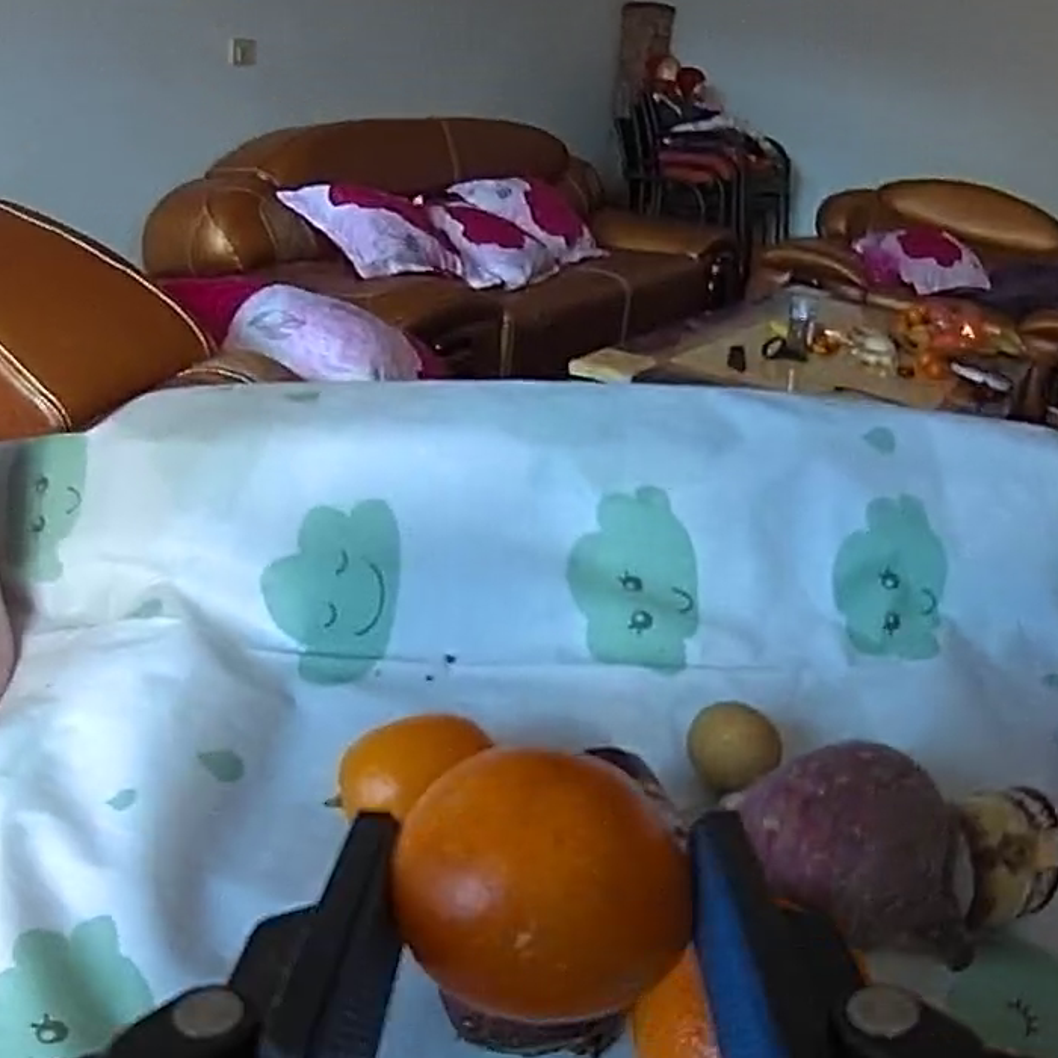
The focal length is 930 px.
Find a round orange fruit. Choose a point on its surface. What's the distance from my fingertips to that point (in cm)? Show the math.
Where the fingertips would meet: pixel (542, 845), depth ≈ 13.1 cm
Round orange fruit: pixel (541, 883), depth ≈ 9.9 cm
Forward = object depth − fingertip depth = 9.9 − 13.1 = -3.2 cm
Right of the fingertips ≈ 0.0 cm
Down from the fingertips ≈ -0.4 cm
Straight-line distance = √(forward² + right² + down²) = √((-3.2)² + 0.0² + (-0.4)²) = 3.2 cm
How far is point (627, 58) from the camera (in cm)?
405.2
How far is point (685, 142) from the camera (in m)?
3.73
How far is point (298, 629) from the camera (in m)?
0.29
